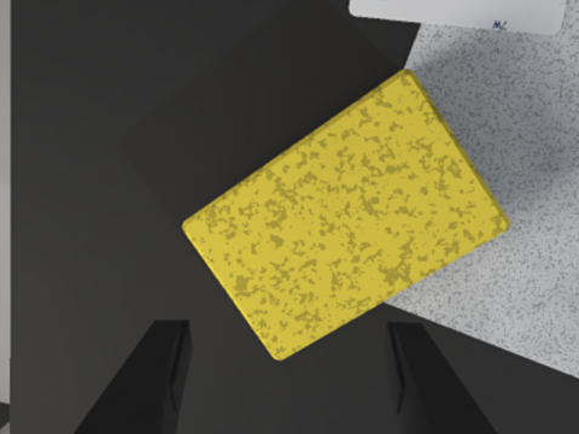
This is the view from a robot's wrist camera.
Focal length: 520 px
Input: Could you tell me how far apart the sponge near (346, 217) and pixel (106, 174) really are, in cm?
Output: About 12.6 centimetres
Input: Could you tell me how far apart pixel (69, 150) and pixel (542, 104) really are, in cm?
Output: About 21.9 centimetres
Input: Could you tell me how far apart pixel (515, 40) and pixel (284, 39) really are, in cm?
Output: About 9.7 centimetres
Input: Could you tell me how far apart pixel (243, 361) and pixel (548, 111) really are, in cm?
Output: About 18.4 centimetres
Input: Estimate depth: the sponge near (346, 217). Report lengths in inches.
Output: About 8.2 inches
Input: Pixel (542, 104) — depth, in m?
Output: About 0.219 metres
